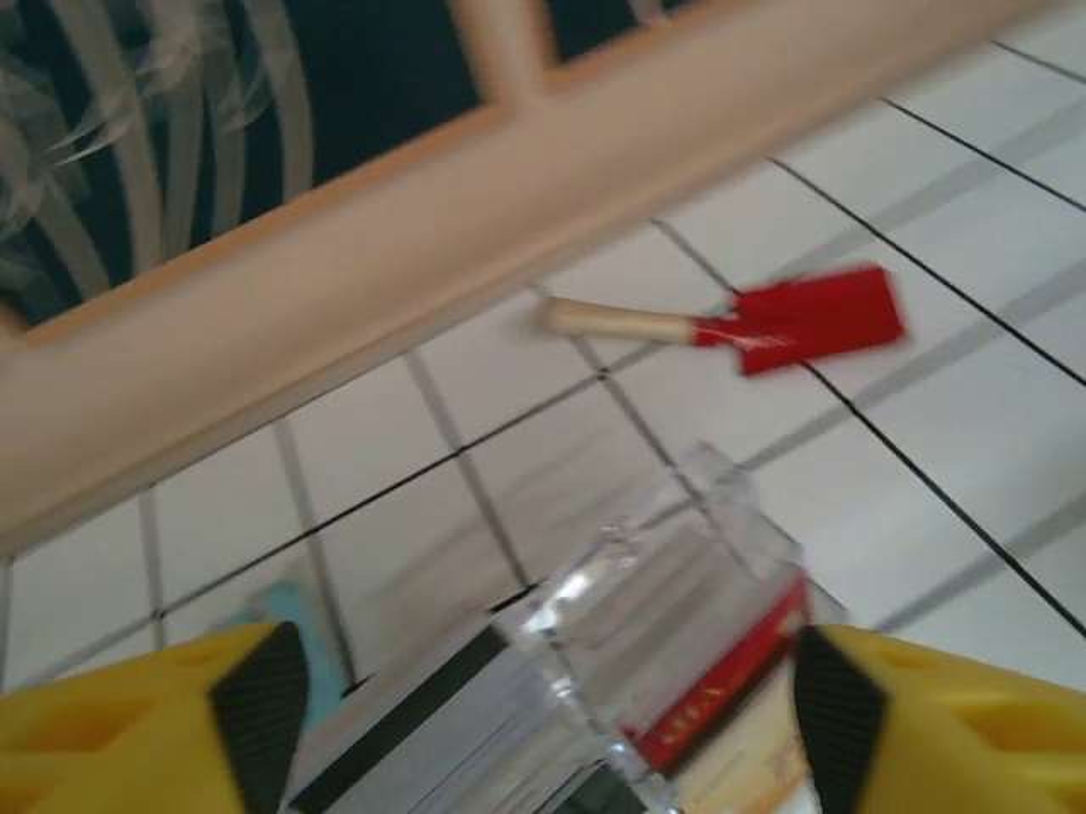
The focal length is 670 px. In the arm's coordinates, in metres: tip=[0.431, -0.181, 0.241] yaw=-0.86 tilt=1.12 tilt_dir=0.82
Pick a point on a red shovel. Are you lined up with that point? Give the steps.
Red shovel: pixel (842, 312)
Where the gripper would land if it went straight down: below the picture
Gap right in the picture ≈ 0.130 m
Gap up in the picture ≈ 0.250 m
Picture right, in the arm's axes = (cos(yaw), sin(yaw)) = (cos(-0.86), sin(-0.86)) = (0.652, -0.758)
Picture up, in the arm's axes = (-sin(yaw), cos(yaw)) = (0.758, 0.652)
Move = gap right × picture right + gap up × picture up = 0.130 × (0.652, -0.758) + 0.250 × (0.758, 0.652) = (0.274, 0.064) m
Target = tip + move = (0.431, -0.181) + (0.274, 0.064) = (0.705, -0.117) m
Length of the move = √(0.274² + 0.064²) = 0.281 m
Lined up (within 0.02 m)? 0.281 ≥ 0.02, so no
